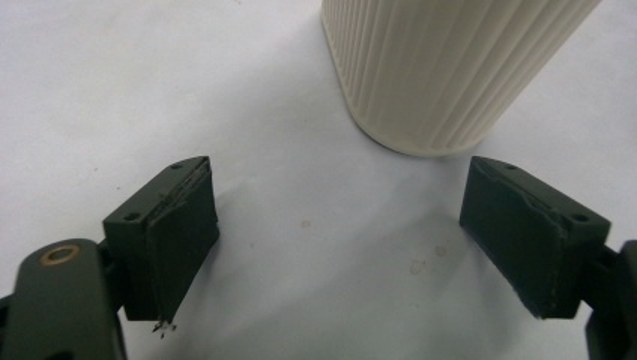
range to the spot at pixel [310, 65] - 137 mm
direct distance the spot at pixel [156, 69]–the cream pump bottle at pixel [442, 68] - 112 mm
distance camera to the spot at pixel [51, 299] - 52 mm
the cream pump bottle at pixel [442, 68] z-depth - 83 mm
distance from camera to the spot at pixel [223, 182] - 113 mm
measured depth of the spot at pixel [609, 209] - 113 mm
